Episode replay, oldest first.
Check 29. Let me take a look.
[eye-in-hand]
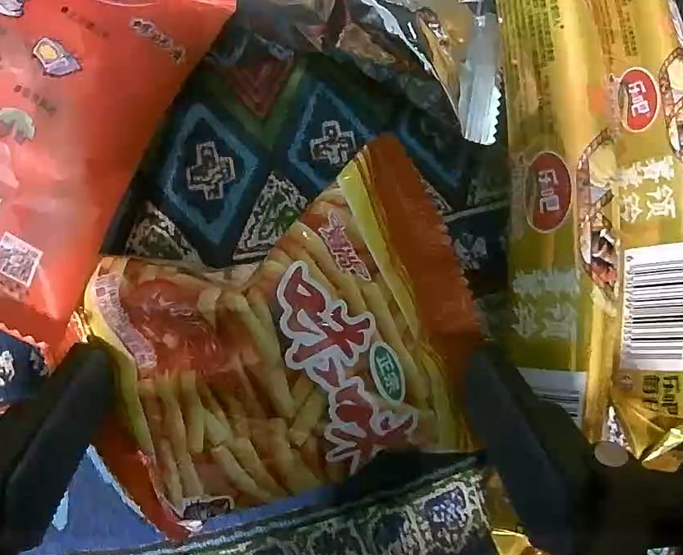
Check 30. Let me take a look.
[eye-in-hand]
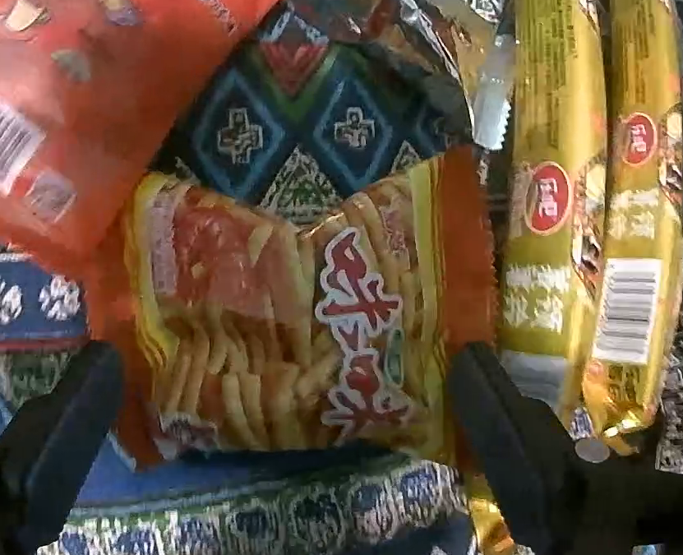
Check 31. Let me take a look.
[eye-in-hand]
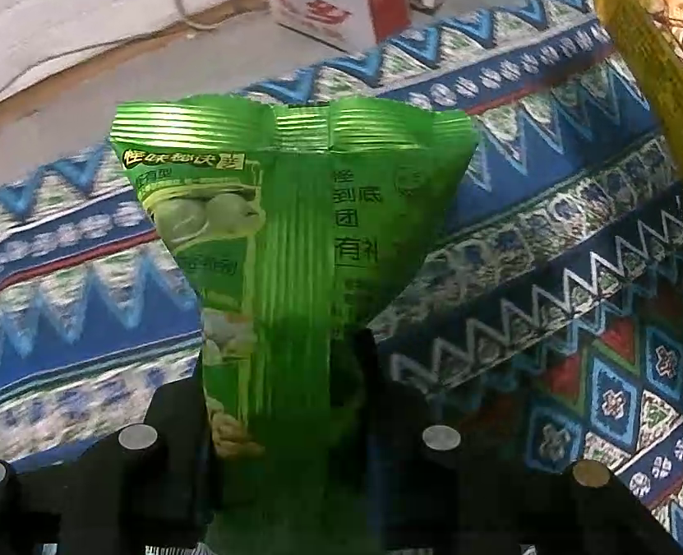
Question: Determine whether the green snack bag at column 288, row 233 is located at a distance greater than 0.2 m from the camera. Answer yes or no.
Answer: No.

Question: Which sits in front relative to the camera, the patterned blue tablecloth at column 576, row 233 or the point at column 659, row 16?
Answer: point at column 659, row 16

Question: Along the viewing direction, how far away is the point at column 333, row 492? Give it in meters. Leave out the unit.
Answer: 0.084

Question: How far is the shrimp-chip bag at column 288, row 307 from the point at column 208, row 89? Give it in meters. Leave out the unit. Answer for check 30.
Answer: 0.066

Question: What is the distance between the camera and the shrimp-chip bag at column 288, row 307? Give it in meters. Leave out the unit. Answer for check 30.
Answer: 0.110

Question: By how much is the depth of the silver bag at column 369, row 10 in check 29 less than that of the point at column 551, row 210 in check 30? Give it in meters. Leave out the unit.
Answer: 0.021

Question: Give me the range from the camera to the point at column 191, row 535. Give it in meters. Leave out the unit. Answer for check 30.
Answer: 0.139

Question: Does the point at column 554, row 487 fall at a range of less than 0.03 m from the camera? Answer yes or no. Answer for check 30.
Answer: No.

